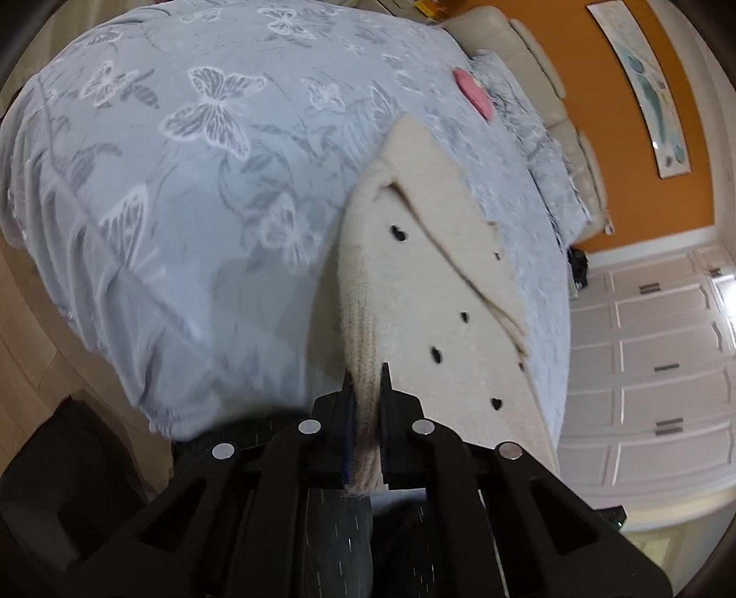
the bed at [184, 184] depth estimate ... 18.1 centimeters
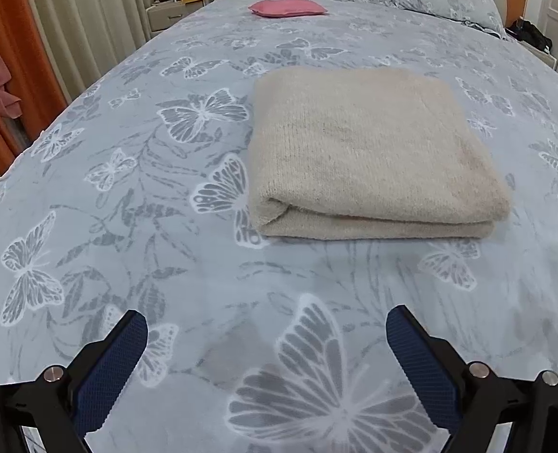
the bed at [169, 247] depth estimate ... 23.5 centimeters
